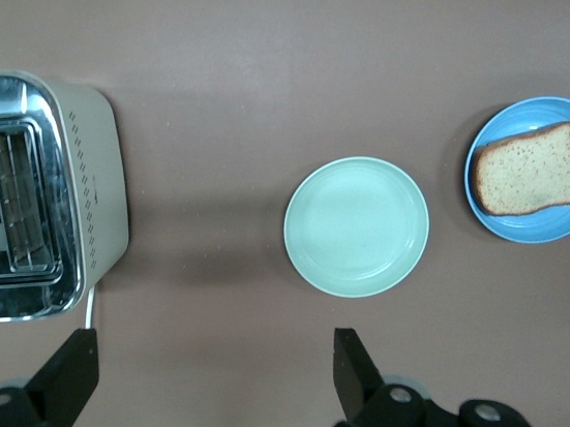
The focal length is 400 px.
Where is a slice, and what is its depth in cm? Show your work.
Location: (520, 176)
Edges: (516, 136), (534, 211)
Apparent span = sqrt((534 - 516)^2 + (211 - 136)^2) = 77 px
True span ≈ 10.8 cm
Distance = focal length * true span / apparent span = 400 * 10.8 / 77 = 56.1 cm
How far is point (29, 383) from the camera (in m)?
0.114
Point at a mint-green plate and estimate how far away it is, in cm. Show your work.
Location: (357, 219)
Edges: (285, 227), (428, 227)
Apparent span = 428 - 285 = 143 px
True span ≈ 19.9 cm
Distance = focal length * true span / apparent span = 400 * 19.9 / 143 = 55.7 cm
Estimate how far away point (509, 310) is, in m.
0.591
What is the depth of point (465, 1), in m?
0.526
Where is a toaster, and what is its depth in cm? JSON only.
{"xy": [39, 134], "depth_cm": 37.4}
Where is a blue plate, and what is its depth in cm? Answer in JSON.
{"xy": [543, 226], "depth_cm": 56.1}
